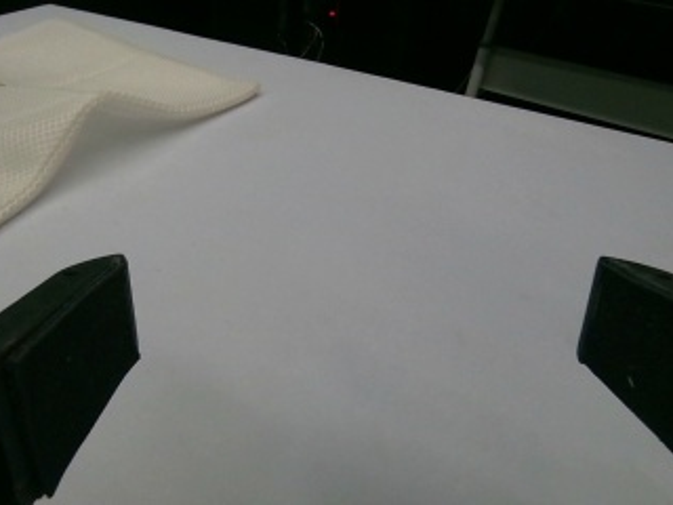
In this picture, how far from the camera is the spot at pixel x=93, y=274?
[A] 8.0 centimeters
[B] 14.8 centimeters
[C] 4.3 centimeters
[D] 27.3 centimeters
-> A
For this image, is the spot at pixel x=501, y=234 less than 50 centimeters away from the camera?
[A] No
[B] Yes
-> B
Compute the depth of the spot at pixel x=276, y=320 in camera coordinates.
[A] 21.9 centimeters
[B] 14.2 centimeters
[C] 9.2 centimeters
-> A
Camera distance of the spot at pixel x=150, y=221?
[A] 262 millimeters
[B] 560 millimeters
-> A
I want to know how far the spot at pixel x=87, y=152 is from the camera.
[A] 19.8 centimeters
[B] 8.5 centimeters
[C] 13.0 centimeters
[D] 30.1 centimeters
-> D
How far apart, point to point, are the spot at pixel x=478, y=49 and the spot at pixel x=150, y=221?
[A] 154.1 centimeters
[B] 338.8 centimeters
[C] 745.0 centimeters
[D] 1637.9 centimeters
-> A
